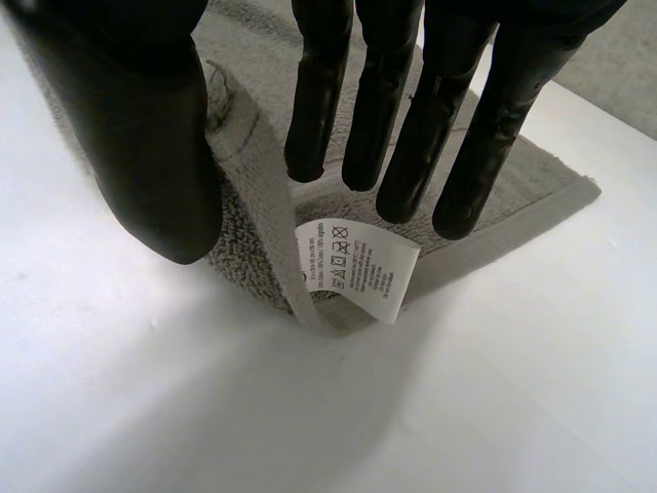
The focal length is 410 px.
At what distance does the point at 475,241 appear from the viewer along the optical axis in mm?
246

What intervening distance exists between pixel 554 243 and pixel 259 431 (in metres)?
0.23

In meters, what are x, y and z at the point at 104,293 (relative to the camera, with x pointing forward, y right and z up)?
(0.153, -0.084, -0.019)

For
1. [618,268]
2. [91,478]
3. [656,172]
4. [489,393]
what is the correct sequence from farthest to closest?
[656,172] > [618,268] > [489,393] > [91,478]

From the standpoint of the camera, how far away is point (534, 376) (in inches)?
7.36

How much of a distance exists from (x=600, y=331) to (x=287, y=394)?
184 mm

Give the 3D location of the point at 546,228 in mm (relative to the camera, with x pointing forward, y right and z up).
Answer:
(283, 156, 10)

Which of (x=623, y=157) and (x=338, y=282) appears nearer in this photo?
(x=338, y=282)

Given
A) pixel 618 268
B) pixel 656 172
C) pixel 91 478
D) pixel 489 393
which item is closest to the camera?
pixel 91 478

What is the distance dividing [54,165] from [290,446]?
16.7cm

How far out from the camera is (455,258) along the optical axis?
0.23 meters

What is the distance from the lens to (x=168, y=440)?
132 mm

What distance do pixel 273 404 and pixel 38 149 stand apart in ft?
0.55

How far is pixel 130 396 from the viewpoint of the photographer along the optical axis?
136 mm

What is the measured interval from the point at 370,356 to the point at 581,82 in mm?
593

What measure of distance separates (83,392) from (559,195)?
34.2cm

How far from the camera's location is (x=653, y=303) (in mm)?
259

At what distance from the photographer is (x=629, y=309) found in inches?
9.68

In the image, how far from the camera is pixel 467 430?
158 millimetres

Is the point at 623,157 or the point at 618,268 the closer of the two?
the point at 618,268

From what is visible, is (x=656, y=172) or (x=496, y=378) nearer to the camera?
(x=496, y=378)

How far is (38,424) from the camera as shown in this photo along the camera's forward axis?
4.90 inches

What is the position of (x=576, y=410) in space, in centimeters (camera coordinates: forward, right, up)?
(18.1, 11.4, -7.6)
